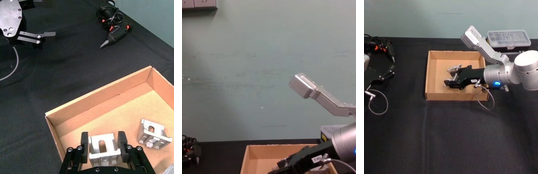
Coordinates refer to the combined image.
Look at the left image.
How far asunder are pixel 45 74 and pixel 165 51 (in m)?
0.289

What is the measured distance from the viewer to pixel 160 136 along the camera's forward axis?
0.177 meters

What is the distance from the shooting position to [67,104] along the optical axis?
21.9 centimetres

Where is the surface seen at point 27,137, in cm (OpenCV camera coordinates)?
(-9.5, 8.1, 23.1)

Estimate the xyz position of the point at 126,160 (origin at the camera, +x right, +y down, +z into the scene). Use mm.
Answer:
(38, 70, 134)

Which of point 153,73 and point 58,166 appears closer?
point 58,166

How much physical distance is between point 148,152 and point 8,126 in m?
0.228

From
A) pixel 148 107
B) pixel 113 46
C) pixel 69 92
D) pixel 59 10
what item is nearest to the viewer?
pixel 148 107

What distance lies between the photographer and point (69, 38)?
1.262ft

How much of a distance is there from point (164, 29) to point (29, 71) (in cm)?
63.5

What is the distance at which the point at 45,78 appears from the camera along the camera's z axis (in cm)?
30.4

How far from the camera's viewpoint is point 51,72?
1.031ft

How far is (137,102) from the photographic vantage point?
261 millimetres

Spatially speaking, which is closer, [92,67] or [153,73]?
[153,73]

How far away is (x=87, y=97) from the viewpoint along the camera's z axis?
0.753 ft

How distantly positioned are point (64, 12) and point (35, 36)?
287 mm

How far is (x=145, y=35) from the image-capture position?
38.1 centimetres

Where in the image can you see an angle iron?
(101,148)
